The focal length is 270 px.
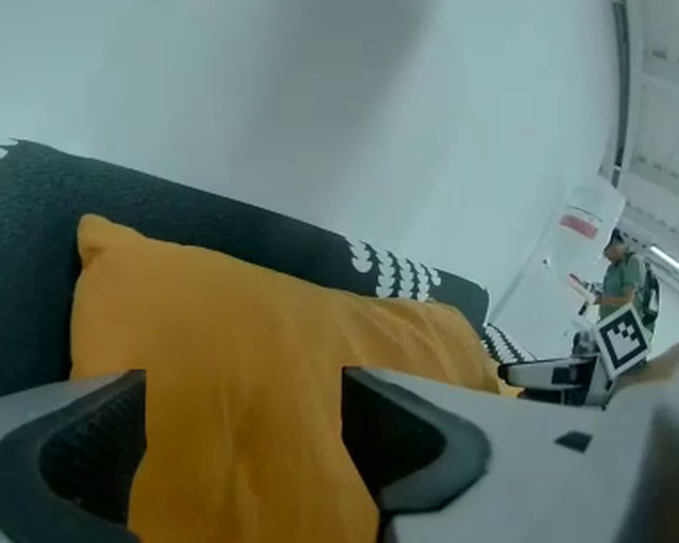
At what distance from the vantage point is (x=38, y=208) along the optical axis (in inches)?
4.95

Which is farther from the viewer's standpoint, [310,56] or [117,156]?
[310,56]

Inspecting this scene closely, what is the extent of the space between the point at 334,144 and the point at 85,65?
0.301m

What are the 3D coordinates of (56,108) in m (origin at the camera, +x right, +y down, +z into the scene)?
(-0.242, -0.144, 0.125)

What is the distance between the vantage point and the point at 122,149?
0.185 m

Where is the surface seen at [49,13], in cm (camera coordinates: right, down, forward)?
(-22.6, -22.1, 7.5)

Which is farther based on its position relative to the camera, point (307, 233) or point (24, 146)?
point (307, 233)

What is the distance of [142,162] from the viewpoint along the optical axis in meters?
0.203

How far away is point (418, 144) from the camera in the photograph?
0.439 metres

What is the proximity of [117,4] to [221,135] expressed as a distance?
0.169 meters

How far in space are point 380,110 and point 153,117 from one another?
0.303m

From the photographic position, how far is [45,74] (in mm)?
103

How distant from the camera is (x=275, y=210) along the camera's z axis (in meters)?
0.332

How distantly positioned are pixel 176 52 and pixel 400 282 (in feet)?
1.540

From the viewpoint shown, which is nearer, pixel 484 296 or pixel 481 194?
pixel 481 194

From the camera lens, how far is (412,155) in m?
0.444

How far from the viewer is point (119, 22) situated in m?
0.122

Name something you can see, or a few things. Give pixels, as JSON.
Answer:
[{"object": "orange fabric", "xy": [248, 321]}]
